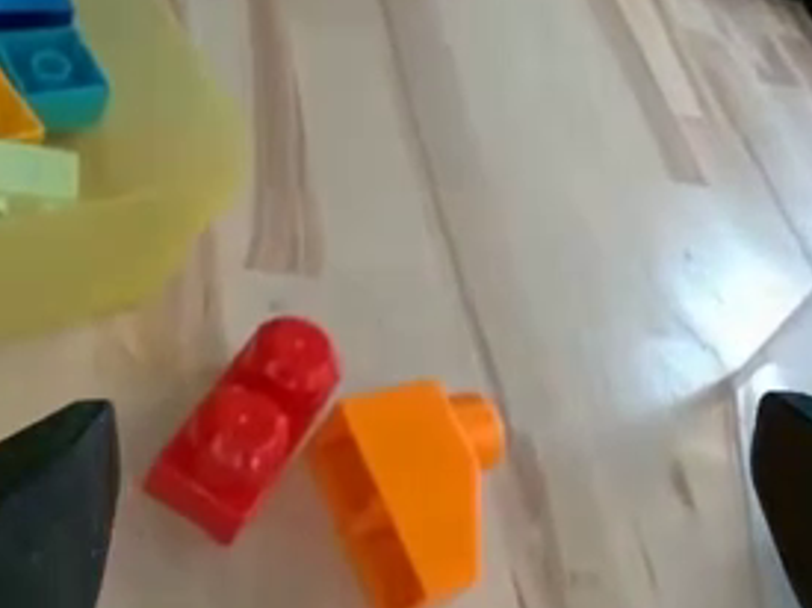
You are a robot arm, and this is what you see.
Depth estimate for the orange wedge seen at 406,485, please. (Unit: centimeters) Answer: 28.1
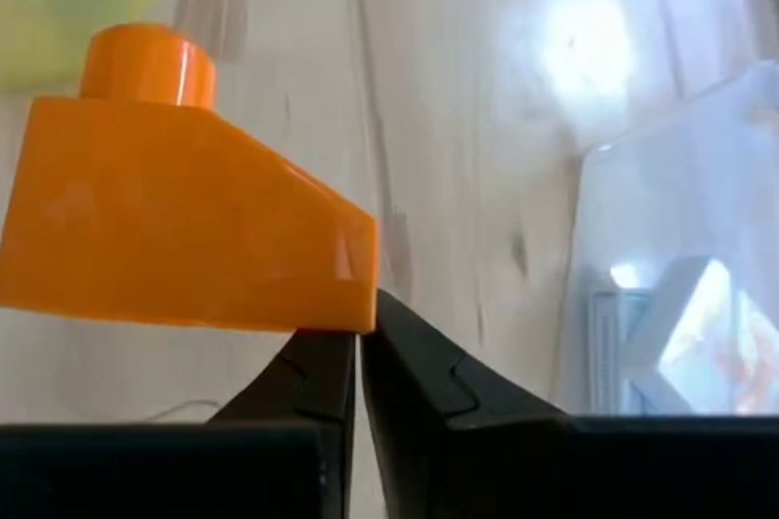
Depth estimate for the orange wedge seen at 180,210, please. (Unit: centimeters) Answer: 9.0
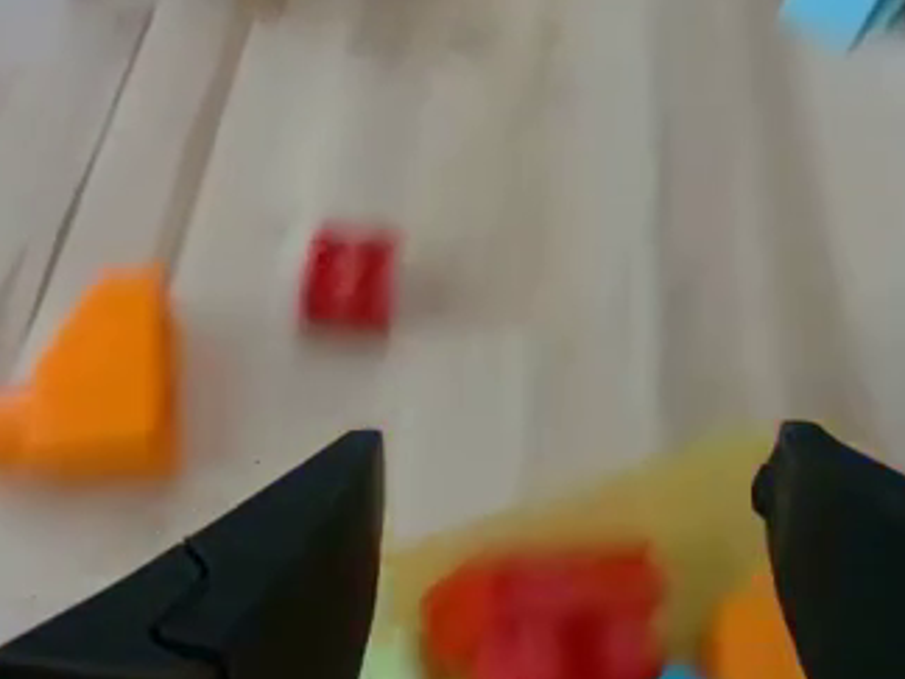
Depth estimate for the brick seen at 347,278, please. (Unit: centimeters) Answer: 31.3
